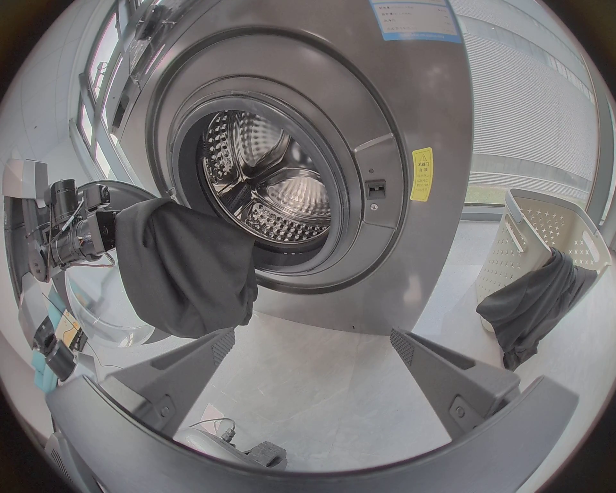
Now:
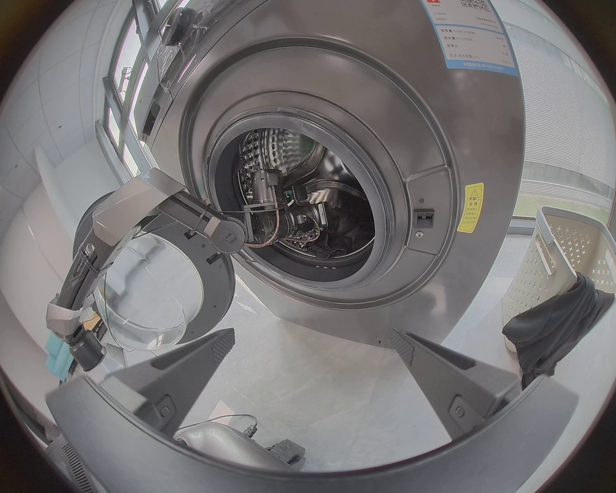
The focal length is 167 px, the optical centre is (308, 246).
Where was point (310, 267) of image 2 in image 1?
[277, 253]
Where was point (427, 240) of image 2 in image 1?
[383, 212]
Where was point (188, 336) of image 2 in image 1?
[162, 333]
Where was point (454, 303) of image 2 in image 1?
[421, 279]
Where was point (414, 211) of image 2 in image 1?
[366, 182]
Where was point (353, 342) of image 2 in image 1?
[328, 330]
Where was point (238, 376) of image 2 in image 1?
[217, 373]
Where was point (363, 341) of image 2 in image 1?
[338, 328]
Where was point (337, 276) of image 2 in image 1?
[302, 260]
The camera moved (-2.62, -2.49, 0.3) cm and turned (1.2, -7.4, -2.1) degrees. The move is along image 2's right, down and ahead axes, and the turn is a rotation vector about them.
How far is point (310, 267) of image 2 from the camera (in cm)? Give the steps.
Match in image 1: (277, 253)
Lens distortion: small
With the camera's turn undone = (277, 253) rotated by (-1.2, 7.4, 2.1) degrees = (299, 256)
Disparity in x = 299 − 310 = -11 px
Pixels from centre = 299 − 308 = -9 px
Depth = (focal length × move right − pixels from centre × move ahead) ÷ disparity = (167 × (-2.62) − (-9) × 0.3) ÷ (-11) = (-437.54 − (-2.7)) ÷ (-11) = -434.84 ÷ (-11) = 39.5 cm
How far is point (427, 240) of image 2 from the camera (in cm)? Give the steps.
Match in image 1: (383, 212)
Lens distortion: too large to triangulate
Depth ≈ 16.8 cm
